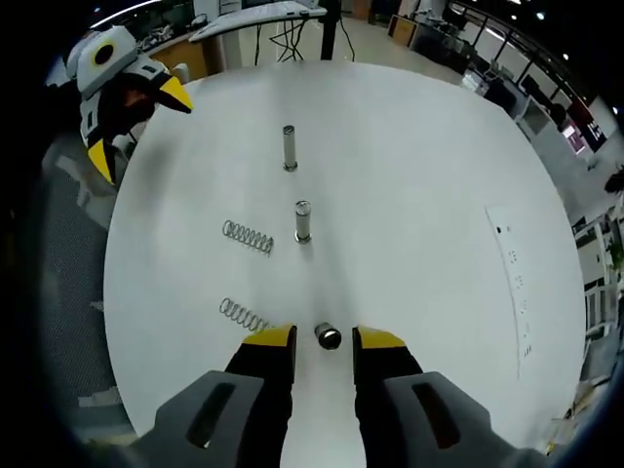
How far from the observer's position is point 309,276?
7.40 inches

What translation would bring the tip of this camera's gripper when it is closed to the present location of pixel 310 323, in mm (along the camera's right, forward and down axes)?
(-13, 47, 14)

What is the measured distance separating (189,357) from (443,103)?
0.637m

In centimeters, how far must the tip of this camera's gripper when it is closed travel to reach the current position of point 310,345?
5.4

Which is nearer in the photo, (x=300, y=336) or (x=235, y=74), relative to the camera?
(x=300, y=336)

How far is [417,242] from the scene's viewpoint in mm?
210

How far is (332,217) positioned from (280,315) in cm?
10.9

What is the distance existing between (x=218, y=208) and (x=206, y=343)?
14.2 cm

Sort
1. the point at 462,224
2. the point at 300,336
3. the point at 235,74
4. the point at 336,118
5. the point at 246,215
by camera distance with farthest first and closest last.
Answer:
the point at 235,74 > the point at 336,118 > the point at 462,224 > the point at 246,215 > the point at 300,336

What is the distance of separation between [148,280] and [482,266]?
1.326 feet

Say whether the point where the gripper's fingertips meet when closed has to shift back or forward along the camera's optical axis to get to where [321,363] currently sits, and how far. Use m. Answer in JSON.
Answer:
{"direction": "forward", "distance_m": 0.035}

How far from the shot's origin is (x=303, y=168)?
0.759 ft

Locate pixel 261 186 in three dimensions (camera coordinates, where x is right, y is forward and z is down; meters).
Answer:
(-0.066, 0.218, -0.057)

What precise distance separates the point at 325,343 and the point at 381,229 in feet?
0.443

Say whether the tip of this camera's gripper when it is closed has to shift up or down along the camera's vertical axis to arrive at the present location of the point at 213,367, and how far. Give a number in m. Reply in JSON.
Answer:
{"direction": "down", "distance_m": 0.060}

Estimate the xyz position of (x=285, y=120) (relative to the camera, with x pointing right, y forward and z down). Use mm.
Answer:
(-52, 263, -171)

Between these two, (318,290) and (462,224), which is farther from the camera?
(462,224)

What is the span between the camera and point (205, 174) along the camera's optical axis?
0.220 m

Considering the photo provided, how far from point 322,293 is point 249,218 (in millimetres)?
105

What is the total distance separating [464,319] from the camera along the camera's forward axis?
0.597 feet

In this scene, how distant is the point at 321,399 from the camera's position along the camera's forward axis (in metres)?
0.146

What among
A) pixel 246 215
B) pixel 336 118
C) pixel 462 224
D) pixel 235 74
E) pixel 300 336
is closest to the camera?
pixel 300 336

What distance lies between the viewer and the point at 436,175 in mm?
251

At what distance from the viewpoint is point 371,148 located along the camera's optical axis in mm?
254

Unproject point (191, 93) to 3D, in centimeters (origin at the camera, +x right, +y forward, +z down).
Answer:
(-28.0, 29.6, -31.3)

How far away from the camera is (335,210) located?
0.215m

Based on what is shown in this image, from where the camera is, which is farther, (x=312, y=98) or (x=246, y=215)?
(x=312, y=98)
